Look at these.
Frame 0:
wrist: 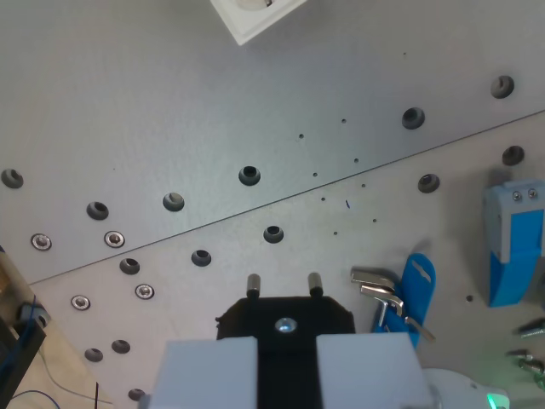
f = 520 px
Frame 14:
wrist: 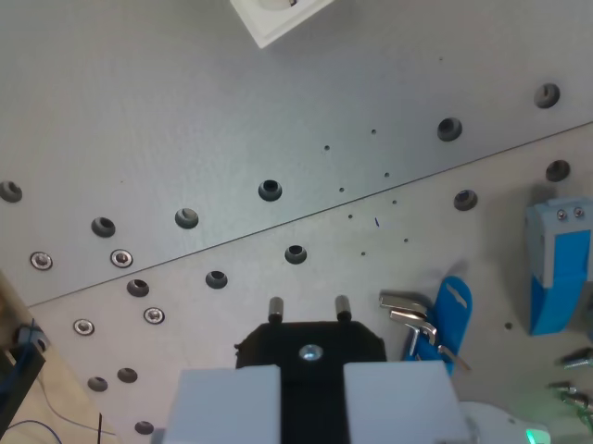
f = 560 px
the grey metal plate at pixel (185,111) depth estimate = 15.9 inches
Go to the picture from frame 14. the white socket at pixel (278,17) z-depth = 13.0 inches
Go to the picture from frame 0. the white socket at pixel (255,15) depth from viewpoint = 13.0 inches
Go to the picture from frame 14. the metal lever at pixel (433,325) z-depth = 18.9 inches
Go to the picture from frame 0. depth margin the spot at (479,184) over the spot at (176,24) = 2.6 inches
